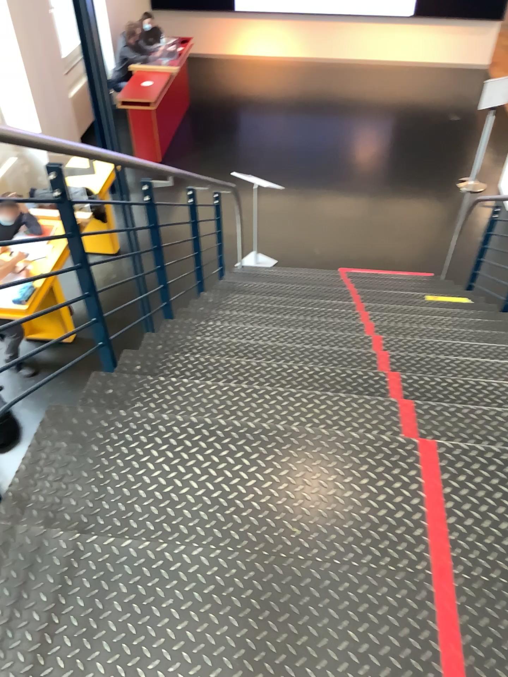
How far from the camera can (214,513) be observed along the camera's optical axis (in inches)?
57.9

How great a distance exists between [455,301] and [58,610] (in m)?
3.76

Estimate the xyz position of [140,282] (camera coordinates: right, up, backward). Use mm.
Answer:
(-576, 247, -2879)

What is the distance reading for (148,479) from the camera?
1552 mm

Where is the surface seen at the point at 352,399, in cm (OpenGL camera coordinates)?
(36, -24, -203)

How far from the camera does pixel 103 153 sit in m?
1.78

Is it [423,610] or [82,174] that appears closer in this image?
[423,610]

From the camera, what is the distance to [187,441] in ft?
5.54

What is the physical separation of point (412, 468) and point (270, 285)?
3046 mm

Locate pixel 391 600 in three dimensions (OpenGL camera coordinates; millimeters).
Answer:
(321, -623, -1303)

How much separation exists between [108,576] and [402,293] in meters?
3.72

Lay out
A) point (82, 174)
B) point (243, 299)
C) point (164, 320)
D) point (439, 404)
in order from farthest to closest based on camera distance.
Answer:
point (243, 299) → point (164, 320) → point (439, 404) → point (82, 174)

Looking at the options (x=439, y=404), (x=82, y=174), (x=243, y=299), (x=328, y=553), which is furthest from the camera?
(x=243, y=299)

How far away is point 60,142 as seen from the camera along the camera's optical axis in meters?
1.55

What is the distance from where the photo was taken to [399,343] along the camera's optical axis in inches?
112

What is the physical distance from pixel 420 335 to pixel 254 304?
45.1 inches

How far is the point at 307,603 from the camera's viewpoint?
4.25 ft

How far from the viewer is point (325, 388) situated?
2.13 meters

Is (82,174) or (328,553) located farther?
(82,174)

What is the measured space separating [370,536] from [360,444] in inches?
13.0

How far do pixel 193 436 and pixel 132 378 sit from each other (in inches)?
23.3

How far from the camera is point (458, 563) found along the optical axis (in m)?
1.37

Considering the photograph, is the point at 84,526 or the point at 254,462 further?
the point at 254,462
